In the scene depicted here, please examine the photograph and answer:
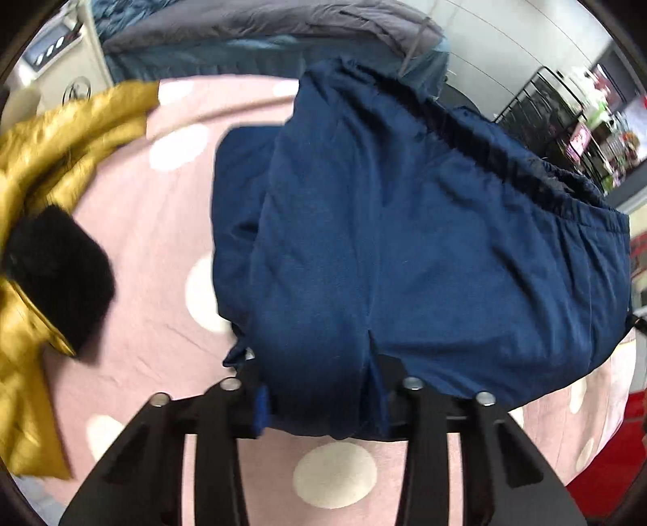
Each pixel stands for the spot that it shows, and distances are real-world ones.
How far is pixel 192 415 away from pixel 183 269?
146 millimetres

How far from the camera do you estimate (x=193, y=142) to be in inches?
8.67

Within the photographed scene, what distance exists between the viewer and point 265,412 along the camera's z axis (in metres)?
0.071

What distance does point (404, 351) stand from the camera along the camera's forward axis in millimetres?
148

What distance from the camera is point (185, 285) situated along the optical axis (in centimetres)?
17.6

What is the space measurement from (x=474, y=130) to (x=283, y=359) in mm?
289

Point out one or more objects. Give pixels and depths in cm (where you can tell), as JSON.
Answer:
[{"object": "mustard-yellow jacket", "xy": [49, 162]}, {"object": "large navy blue garment", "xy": [404, 243], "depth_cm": 17.9}, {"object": "black rack", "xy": [558, 113]}]

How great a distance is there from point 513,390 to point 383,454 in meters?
0.124

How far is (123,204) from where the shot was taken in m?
0.186

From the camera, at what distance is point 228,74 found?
0.661m

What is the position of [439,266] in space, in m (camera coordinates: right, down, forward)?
(0.089, -0.004, 0.175)

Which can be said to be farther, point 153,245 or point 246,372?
point 153,245

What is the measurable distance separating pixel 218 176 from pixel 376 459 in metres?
0.273

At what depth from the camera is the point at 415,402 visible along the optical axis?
6.5 centimetres

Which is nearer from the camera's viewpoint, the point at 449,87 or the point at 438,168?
the point at 438,168

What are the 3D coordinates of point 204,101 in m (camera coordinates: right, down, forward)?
(-0.163, -0.232, 0.248)

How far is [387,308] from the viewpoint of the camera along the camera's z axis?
0.157m

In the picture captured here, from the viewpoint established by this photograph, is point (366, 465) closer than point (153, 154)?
Yes
